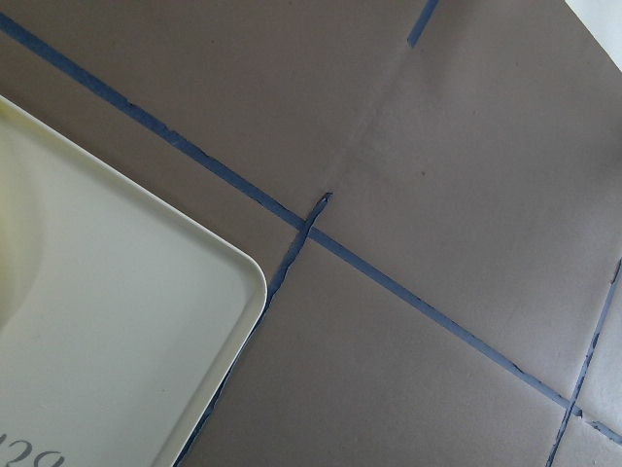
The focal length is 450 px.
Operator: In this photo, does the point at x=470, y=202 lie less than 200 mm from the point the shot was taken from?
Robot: no
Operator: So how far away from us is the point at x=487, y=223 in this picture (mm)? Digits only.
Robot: 475
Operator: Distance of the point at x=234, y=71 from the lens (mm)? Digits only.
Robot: 360
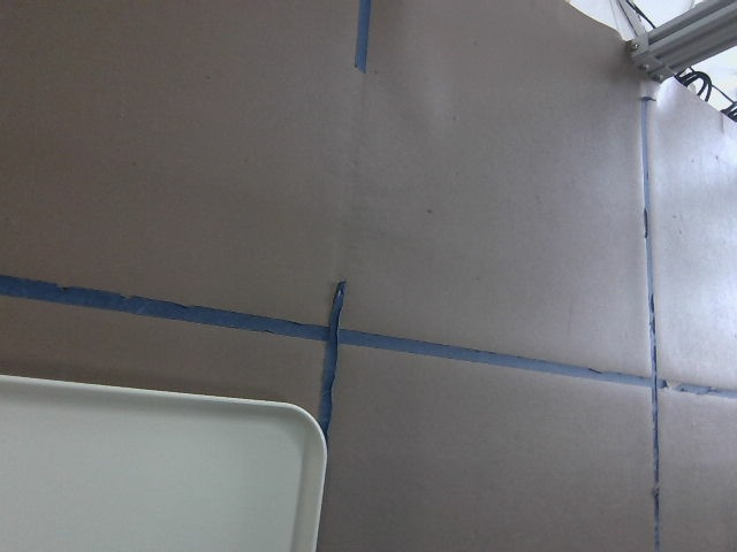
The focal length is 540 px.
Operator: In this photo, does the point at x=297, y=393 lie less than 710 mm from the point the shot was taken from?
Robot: yes
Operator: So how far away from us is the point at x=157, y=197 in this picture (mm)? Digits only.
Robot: 321
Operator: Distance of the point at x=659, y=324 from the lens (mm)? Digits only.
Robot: 642
